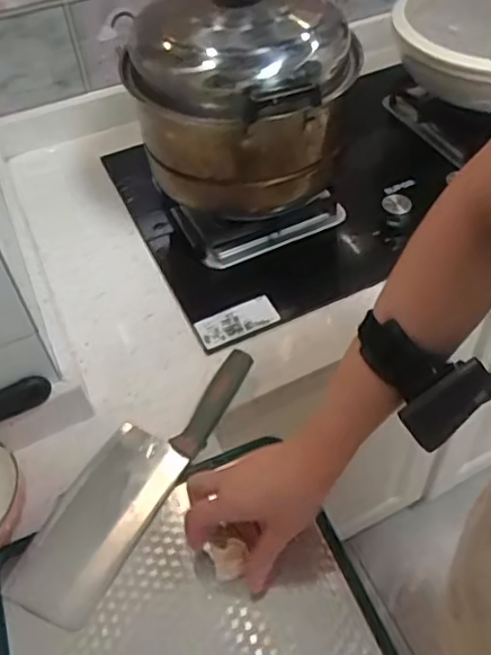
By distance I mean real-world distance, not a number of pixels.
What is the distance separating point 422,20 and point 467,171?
22.48 inches

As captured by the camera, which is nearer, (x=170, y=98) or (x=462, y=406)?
(x=462, y=406)

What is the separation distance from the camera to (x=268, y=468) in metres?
0.494

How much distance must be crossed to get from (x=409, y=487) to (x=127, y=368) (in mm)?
721

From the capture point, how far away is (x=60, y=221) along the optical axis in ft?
2.812

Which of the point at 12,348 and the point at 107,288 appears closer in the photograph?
the point at 12,348

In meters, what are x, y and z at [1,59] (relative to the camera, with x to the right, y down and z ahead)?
(-0.362, -0.399, 0.905)

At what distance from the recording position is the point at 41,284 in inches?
28.78

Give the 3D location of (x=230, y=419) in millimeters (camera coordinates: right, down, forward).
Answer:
(-16, 99, 699)

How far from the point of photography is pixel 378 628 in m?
0.525

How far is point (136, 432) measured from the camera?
669mm

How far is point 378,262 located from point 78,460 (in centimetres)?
97.4

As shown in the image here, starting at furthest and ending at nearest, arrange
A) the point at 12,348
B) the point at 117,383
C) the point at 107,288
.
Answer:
the point at 107,288 > the point at 117,383 > the point at 12,348

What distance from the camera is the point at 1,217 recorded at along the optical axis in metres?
0.776

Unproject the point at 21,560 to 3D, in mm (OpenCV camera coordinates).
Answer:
(-200, 206, 591)

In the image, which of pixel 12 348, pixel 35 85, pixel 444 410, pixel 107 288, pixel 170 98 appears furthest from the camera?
pixel 35 85

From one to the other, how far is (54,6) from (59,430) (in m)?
0.609

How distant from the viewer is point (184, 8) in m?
0.693

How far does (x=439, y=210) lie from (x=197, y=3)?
424 mm

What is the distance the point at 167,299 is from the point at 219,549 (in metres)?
0.325

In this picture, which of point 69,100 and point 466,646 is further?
point 69,100

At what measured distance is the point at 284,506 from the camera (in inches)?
19.36

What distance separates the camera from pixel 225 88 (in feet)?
2.047
